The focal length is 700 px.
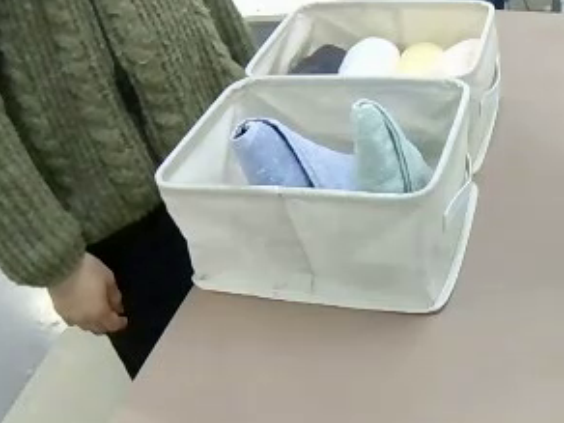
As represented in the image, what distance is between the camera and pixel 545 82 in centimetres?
96.0

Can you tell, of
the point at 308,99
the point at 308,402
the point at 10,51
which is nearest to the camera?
the point at 308,402

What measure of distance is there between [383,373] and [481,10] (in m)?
0.524

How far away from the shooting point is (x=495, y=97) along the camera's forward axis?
2.876ft

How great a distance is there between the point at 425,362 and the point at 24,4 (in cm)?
55.6

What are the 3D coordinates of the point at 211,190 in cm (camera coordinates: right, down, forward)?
(-6.6, -2.0, 65.1)

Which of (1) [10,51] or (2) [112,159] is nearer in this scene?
(1) [10,51]

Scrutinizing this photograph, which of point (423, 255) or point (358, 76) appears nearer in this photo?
point (423, 255)

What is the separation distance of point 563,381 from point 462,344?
0.100m

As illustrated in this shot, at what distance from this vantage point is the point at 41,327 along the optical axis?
87.14 inches

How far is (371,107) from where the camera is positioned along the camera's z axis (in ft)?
1.905

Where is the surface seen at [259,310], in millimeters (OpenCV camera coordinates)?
(-24, 99, 706)

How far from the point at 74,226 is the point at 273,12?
842 millimetres

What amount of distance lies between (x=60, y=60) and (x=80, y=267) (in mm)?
231

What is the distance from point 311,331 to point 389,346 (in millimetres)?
79

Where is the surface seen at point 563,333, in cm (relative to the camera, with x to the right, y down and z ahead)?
(25.7, 11.0, 60.0)

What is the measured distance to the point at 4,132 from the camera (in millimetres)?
685

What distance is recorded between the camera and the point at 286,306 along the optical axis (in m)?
0.705

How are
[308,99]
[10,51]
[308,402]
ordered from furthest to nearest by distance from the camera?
[308,99] → [10,51] → [308,402]

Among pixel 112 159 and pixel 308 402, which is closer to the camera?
pixel 308 402

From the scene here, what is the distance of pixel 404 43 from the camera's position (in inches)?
38.07

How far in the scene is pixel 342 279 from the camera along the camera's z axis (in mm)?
665

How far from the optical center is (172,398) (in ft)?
2.096
